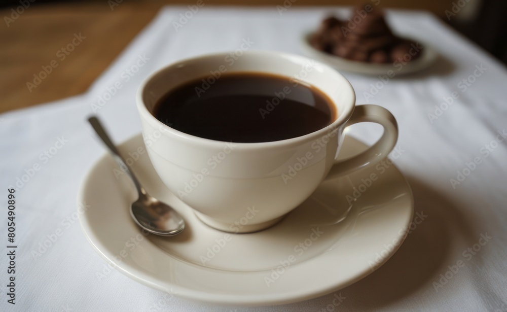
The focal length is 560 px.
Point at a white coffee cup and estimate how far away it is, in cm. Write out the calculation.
Pixel: (256, 165)
Endpoints: (148, 152), (396, 132)
Size in the image = sqrt((396 - 148)^2 + (152 - 132)^2) = 249 px
Actual size ≈ 11.1 cm
Distance from the camera = focal length * actual size / size in the image = 560 * 11.1 / 249 = 25.0 cm
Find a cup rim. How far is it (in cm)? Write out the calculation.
Pixel: (248, 144)
Endpoints: (136, 100), (353, 106)
Size in the image = sqrt((353 - 136)^2 + (106 - 100)^2) = 217 px
Actual size ≈ 9.5 cm
Distance from the camera = focal length * actual size / size in the image = 560 * 9.5 / 217 = 24.5 cm
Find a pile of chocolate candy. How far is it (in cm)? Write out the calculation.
Pixel: (364, 39)
Endpoints: (317, 31), (421, 49)
Size in the image = sqrt((421 - 317)^2 + (49 - 31)^2) = 106 px
Actual size ≈ 8.6 cm
Distance from the camera = focal length * actual size / size in the image = 560 * 8.6 / 106 = 45.4 cm
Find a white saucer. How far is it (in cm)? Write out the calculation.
Pixel: (250, 254)
Endpoints: (85, 234), (402, 239)
Size in the image = sqrt((402 - 85)^2 + (239 - 234)^2) = 317 px
Actual size ≈ 14.4 cm
Distance from the camera = focal length * actual size / size in the image = 560 * 14.4 / 317 = 25.4 cm
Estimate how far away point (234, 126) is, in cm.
27.6
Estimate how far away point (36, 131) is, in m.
0.354
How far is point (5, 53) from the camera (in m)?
0.477
